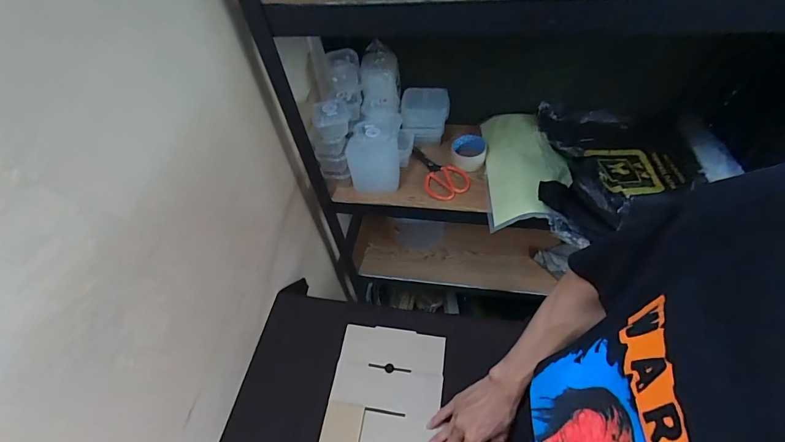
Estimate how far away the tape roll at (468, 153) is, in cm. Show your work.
Opposite edges: (468, 134), (468, 172)
True span ≈ 9.4 cm
Apparent span = 172 - 134 = 38 px
Focal length ≈ 380 px
Distance = focal length × true span / apparent span = 380 × 9.4 / 38 = 94.0 cm
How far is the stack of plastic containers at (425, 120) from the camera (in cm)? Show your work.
Opposite edges: (421, 87), (421, 146)
True span ≈ 14.6 cm
Apparent span = 146 - 87 = 59 px
Distance = focal length × true span / apparent span = 380 × 14.6 / 59 = 94.0 cm
